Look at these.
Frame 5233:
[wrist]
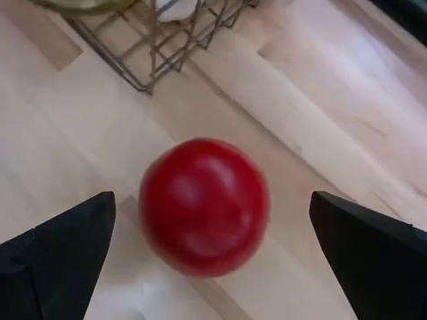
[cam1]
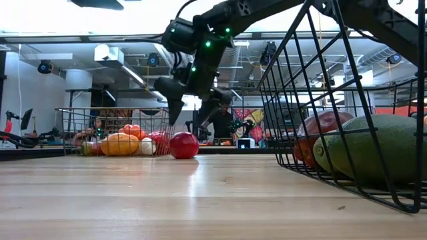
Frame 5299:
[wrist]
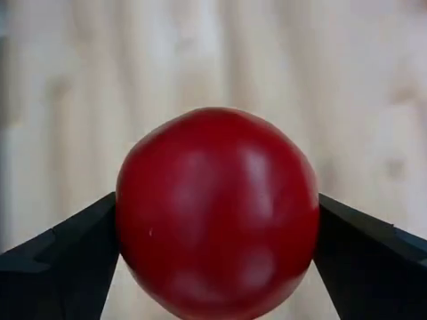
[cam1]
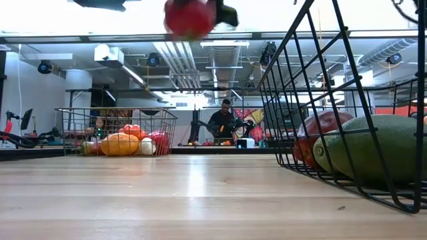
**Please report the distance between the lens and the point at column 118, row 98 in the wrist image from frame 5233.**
7.5 inches

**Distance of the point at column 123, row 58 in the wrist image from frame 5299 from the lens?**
13.2 inches

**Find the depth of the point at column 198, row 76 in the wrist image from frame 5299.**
12.7 inches

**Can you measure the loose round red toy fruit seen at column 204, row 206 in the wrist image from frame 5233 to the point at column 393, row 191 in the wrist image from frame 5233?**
5.7 inches

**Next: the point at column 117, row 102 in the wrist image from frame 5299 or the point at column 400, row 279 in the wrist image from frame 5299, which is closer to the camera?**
the point at column 400, row 279 in the wrist image from frame 5299

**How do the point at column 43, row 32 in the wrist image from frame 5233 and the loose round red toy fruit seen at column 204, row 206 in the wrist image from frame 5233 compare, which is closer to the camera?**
the loose round red toy fruit seen at column 204, row 206 in the wrist image from frame 5233

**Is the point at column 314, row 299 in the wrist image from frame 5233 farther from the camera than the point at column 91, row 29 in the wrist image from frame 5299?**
no

